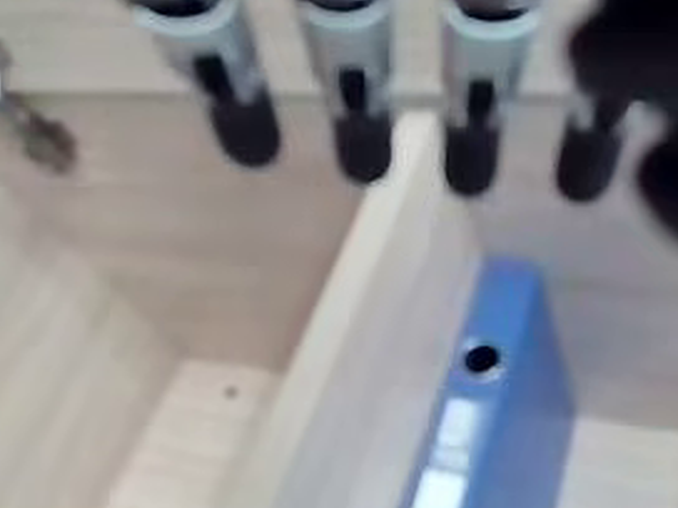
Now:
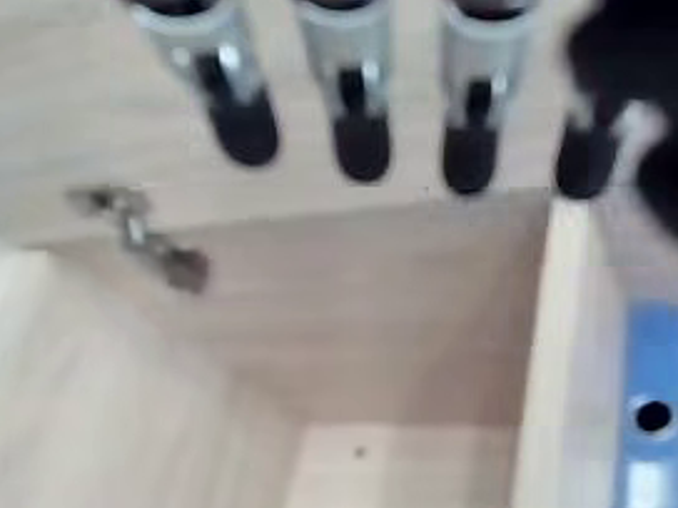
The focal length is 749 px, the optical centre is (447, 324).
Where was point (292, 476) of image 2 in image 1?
[158, 405]
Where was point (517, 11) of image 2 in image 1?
on the gripper
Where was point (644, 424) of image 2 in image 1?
[471, 365]
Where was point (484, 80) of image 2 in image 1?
on the gripper
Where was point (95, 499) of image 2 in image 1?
out of view
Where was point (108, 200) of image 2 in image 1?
out of view
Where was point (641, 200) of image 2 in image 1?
on the gripper
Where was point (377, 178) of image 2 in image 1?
on the gripper
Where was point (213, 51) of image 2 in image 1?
on the gripper
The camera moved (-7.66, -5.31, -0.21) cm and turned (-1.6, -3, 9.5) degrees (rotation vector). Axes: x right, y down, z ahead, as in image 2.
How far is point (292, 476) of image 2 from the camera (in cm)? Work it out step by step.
Match in image 1: (158, 405)
Lens distortion: small
Without the rotation = (158, 405) rotated by (1.6, 3, -9.5) degrees = (218, 425)
Parallax in x = 218 - 292 = -74 px
Pixels from centre = 218 - 447 = -229 px
Depth = (focal length * move right - pixels from centre * move ahead) / parallax = (749 * (-7.66) - (-229) * (-0.21)) / (-74) = (-5737.34 - 48.09) / (-74) = -5785.43 / (-74) = 78.2 cm
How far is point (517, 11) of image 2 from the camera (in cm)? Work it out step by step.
Match in image 1: it moves with the camera, so can't triangulate
Depth by eye ~ 9.5 cm
